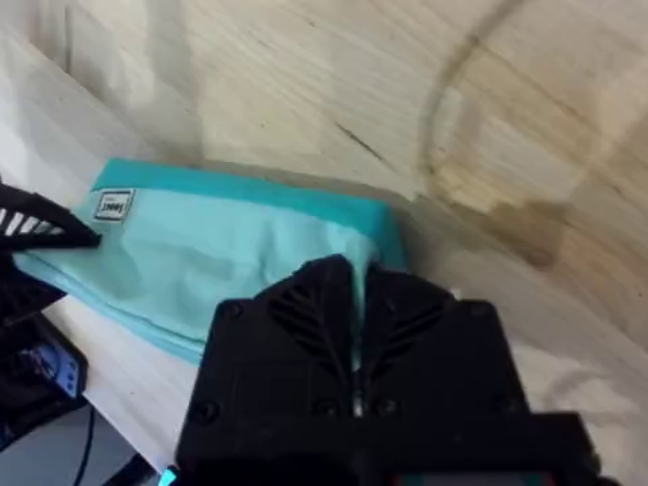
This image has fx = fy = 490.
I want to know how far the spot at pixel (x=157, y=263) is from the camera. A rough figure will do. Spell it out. Twenty-five centimetres
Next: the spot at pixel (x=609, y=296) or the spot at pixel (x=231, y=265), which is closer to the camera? The spot at pixel (x=609, y=296)
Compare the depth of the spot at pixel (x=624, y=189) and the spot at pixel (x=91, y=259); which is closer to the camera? The spot at pixel (x=624, y=189)
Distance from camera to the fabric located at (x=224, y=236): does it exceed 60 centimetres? No
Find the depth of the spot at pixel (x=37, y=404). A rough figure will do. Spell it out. One hundred sixty-six centimetres
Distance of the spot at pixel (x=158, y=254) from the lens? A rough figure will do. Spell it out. Twenty-five centimetres
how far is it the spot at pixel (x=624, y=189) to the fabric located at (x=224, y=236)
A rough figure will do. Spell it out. Seventeen centimetres
